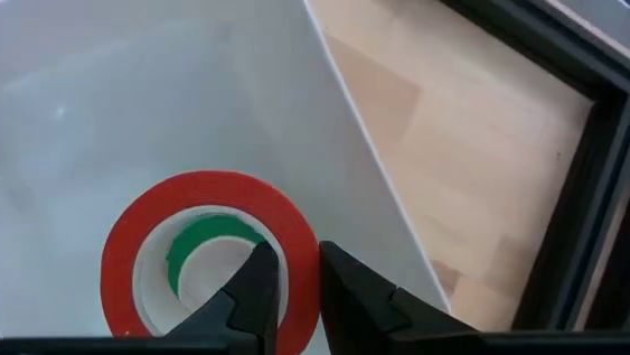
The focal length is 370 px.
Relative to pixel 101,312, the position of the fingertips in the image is higher.
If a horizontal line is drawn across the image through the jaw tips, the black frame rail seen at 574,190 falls above it.
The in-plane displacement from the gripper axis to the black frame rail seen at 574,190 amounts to 18.6 cm to the right and 2.1 cm down.
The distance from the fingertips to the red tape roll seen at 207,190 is 3.6 cm.
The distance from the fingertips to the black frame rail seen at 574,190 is 22.6 cm.
